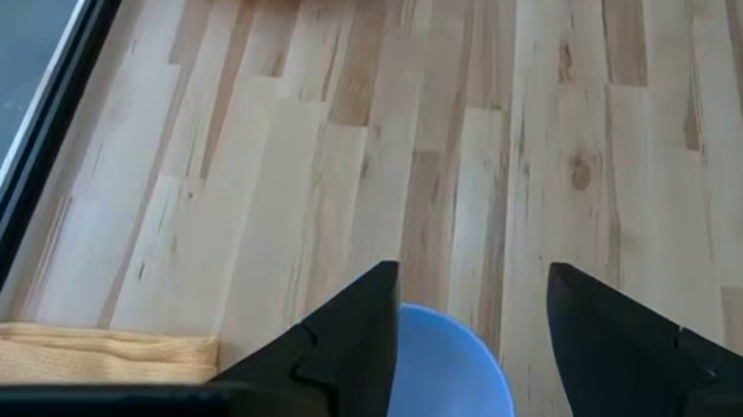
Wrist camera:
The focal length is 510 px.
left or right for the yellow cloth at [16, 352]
Left
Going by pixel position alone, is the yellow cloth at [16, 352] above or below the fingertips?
Below
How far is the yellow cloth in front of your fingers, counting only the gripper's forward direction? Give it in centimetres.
Roughly 21.1 cm
